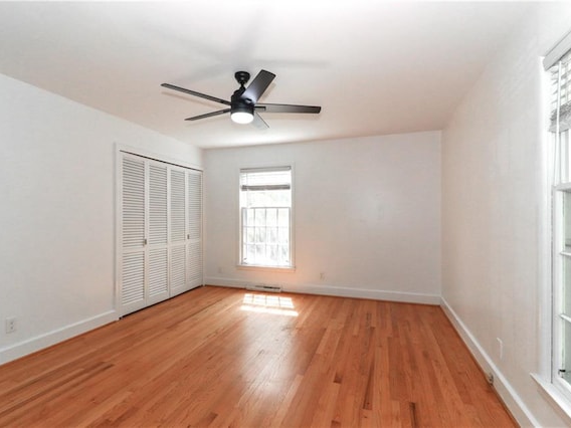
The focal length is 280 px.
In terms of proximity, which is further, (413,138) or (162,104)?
(413,138)

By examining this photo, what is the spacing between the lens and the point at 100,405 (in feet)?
6.40

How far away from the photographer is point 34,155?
2.72 m

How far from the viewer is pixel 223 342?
302 centimetres

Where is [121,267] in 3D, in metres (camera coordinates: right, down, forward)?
(-2.21, 0.72, 3.68)

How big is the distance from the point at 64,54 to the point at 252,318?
3367mm

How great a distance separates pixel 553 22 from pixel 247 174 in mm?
4333

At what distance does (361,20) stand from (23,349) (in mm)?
4029

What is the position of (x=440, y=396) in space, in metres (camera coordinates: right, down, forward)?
(1.15, 1.35, 2.16)

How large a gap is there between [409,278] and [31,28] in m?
5.10

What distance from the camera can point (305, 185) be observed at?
16.4ft

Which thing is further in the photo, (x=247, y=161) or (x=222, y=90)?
(x=247, y=161)

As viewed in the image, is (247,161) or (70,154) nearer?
(70,154)

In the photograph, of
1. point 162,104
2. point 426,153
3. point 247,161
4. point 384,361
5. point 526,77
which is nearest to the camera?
point 526,77

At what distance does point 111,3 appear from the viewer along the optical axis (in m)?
1.68

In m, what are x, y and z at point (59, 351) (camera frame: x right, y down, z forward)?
(-2.28, 1.38, 2.74)

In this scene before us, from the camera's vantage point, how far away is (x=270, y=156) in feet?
17.0

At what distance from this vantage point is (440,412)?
199 cm

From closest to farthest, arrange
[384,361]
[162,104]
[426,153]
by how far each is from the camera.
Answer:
1. [384,361]
2. [162,104]
3. [426,153]

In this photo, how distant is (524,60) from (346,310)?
10.9 ft

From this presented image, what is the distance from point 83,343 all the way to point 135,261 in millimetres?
1218

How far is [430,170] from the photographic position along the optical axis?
4470 mm

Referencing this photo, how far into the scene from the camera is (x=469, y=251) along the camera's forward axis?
2.95m
